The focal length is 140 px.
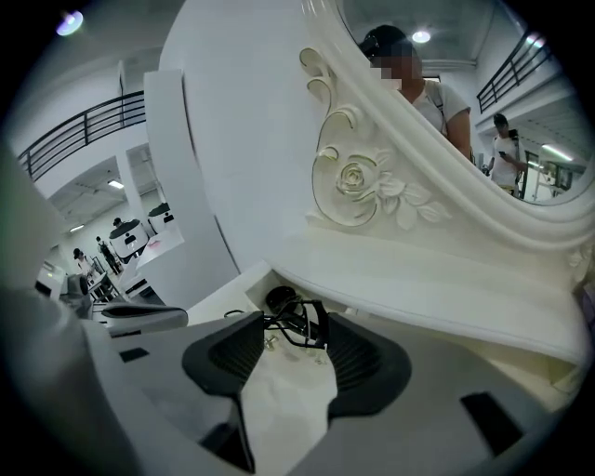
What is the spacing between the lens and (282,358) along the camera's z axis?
160 mm

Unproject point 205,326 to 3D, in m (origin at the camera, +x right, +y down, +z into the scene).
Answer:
(-0.050, 0.045, 0.062)

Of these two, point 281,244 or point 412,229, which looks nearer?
point 412,229

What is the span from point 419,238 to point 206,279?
112.4 cm

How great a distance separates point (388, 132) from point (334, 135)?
3.13 inches

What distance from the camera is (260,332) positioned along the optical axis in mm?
88

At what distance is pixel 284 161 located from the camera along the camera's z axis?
0.298 meters

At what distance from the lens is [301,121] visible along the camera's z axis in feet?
0.732

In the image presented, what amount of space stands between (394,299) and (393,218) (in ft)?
0.394

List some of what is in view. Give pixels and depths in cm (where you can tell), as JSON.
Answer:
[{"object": "black eyelash curler", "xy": [298, 323]}, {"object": "open drawer", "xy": [243, 284], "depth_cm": 20.3}]

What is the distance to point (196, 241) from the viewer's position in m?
0.793

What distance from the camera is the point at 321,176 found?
0.221m

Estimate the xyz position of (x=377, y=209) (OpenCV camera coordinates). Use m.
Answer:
(0.118, -0.050, 0.187)

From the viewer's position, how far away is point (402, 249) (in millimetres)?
180

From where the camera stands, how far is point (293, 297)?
0.699 feet

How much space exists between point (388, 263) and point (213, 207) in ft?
3.121

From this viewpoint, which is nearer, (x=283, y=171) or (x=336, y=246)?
(x=336, y=246)

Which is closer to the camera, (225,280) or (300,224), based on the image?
(300,224)
